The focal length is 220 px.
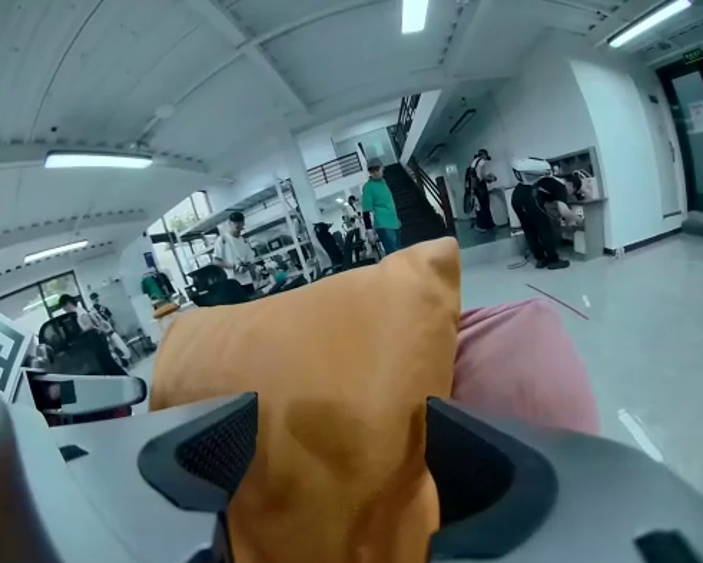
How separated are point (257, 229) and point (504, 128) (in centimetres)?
439.8

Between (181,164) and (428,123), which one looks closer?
(181,164)

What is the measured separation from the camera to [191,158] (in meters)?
2.50

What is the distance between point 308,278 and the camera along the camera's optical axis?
8.989 feet

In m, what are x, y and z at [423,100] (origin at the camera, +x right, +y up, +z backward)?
(1.342, 3.277, -3.221)

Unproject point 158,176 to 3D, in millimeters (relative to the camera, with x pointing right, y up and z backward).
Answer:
(-2874, 1615, -2370)

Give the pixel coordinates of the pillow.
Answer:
(322, 345)

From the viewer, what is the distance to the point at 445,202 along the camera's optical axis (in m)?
4.42

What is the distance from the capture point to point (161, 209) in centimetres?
316.2

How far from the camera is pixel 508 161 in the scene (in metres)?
3.16

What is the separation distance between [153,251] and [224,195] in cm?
246.2

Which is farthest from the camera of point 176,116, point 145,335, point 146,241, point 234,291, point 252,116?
point 146,241

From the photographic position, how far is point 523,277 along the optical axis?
2.16 m

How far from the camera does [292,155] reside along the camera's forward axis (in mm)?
2753

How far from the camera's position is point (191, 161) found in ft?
8.26

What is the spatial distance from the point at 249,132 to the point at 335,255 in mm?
2262

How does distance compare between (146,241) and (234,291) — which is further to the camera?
(146,241)

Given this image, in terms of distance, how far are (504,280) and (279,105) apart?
11.592ft
